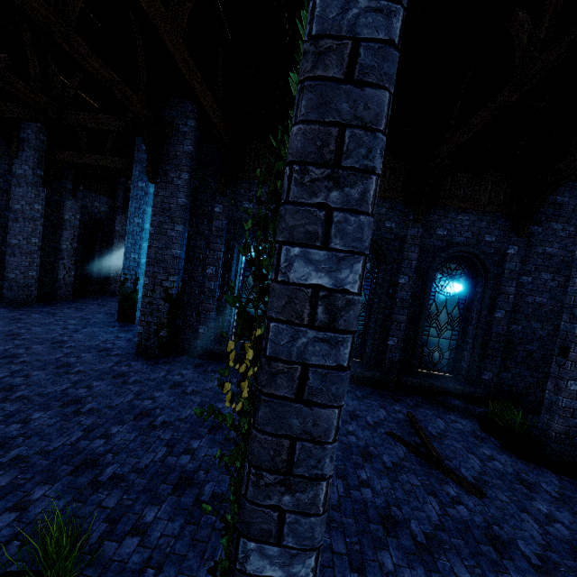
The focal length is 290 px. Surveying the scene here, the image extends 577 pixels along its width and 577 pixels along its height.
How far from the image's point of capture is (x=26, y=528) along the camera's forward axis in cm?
327

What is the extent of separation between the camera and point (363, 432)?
642 centimetres

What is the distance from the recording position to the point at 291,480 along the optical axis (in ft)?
4.96

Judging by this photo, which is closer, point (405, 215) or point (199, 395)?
point (199, 395)

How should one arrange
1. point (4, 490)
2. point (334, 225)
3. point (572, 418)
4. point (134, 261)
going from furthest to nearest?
1. point (134, 261)
2. point (572, 418)
3. point (4, 490)
4. point (334, 225)

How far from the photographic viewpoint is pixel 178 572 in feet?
10.0

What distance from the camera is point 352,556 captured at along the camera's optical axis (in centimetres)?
352

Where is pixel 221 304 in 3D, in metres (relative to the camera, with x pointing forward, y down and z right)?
(9.30, 0.51, -2.17)

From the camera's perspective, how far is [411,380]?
8.71 m

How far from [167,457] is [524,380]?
10137 mm

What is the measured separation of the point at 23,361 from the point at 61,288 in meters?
8.97

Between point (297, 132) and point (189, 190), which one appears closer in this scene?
point (297, 132)

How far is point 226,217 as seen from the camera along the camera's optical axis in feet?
29.8

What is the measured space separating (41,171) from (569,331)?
19128mm

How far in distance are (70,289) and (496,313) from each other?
749 inches

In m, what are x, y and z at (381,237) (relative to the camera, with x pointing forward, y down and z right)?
(8.88, -1.57, 2.87)

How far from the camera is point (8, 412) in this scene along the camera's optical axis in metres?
5.27

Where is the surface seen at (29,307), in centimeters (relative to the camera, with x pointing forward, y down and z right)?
(1253, 84, -1126)

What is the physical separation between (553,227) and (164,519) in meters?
11.6

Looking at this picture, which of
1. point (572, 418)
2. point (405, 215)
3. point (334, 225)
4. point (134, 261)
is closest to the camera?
point (334, 225)

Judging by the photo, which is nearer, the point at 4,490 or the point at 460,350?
the point at 4,490

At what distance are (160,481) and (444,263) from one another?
9187 mm

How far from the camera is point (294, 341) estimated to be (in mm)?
1462
